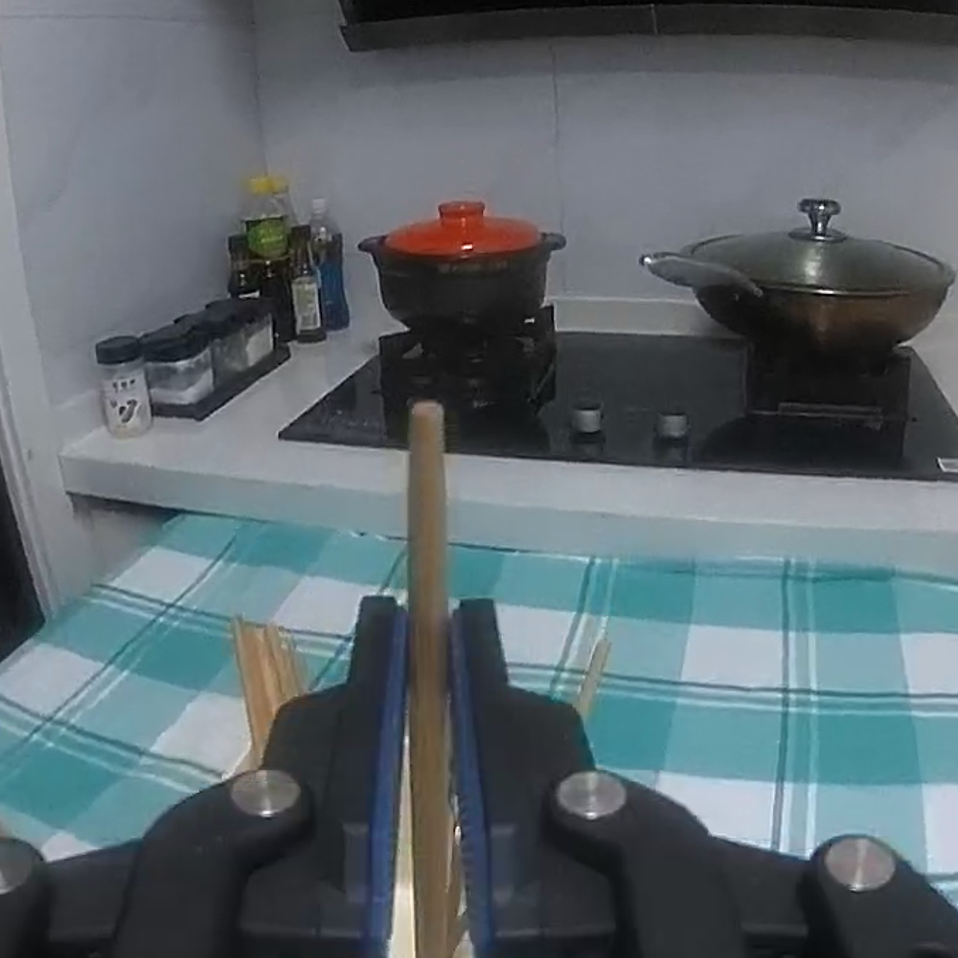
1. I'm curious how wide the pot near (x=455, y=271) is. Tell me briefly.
Just about 20.1 cm.
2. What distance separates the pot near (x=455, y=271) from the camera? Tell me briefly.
It's 96.1 cm away.
